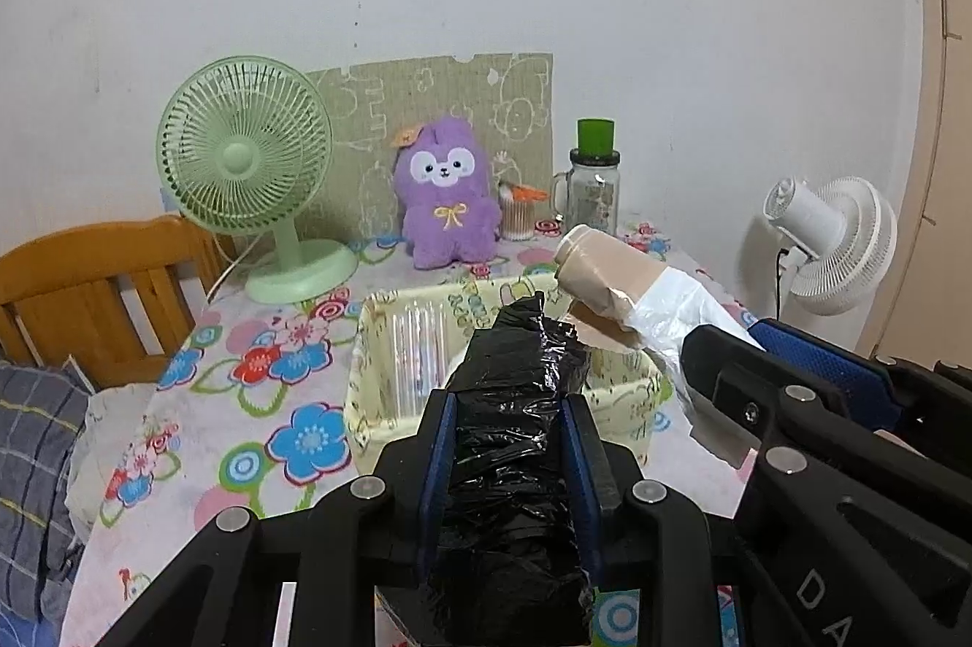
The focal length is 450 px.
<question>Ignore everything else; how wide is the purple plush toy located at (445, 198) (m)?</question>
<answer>0.130 meters.</answer>
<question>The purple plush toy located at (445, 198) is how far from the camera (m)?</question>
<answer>0.594 meters.</answer>
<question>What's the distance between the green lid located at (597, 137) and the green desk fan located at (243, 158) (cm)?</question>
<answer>44.4 centimeters.</answer>
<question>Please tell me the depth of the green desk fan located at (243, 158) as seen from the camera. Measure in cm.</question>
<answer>40.8 centimeters.</answer>
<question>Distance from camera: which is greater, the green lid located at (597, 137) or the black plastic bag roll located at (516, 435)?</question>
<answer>The green lid.</answer>
